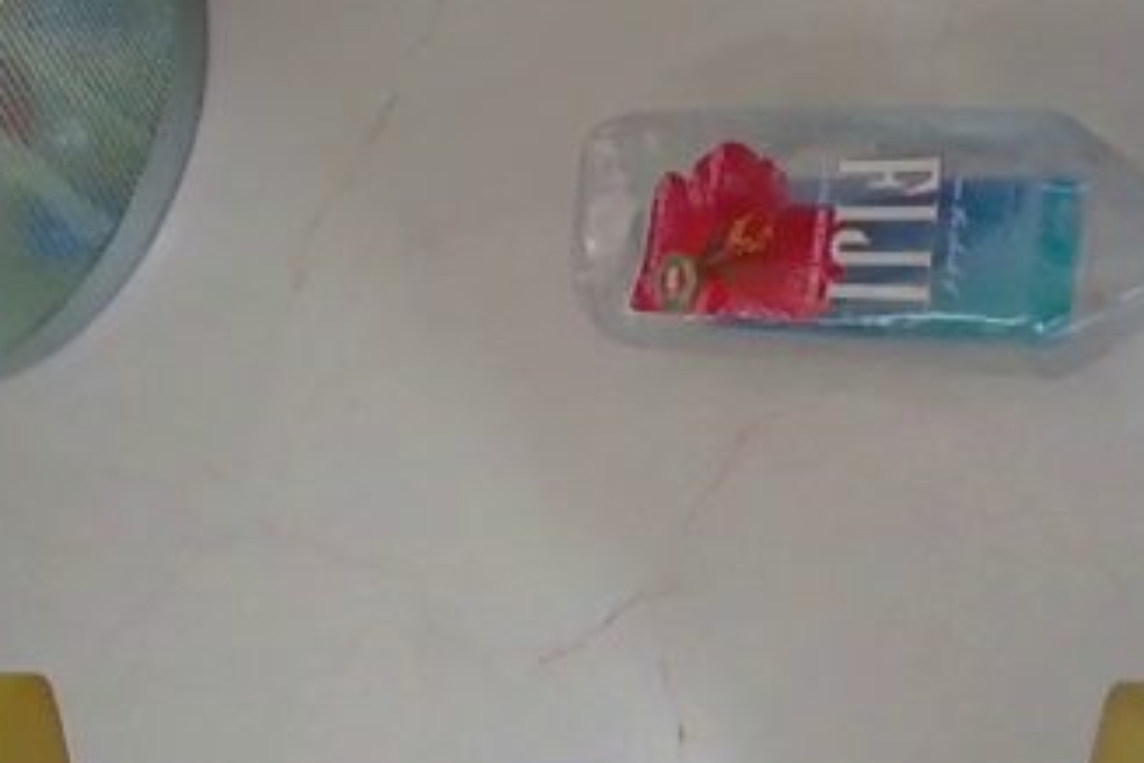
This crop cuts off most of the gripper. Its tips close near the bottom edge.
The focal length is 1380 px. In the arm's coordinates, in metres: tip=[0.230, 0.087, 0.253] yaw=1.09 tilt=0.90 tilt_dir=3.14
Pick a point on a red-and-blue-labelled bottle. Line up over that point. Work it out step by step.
Red-and-blue-labelled bottle: pixel (918, 243)
Where the gripper would land: (1134, 705)
Gap right in the image ≈ -0.025 m
Gap up in the image ≈ 0.093 m
Image right, in the arm's axes = (cos(yaw), sin(yaw)) = (cos(1.09), sin(1.09)) = (0.462, 0.887)
Image up, in the arm's axes = (-sin(yaw), cos(yaw)) = (-0.887, 0.462)
Move = gap right · image right + gap up · image up = -0.025 · (0.462, 0.887) + 0.093 · (-0.887, 0.462) = (-0.094, 0.021) m
Goal = tip + move = (0.230, 0.087) + (-0.094, 0.021) = (0.136, 0.108) m
Length of the move = √((-0.094)² + 0.021²) = 0.096 m
Lined up already (within 0.02 m)? 0.096 ≥ 0.02, so no
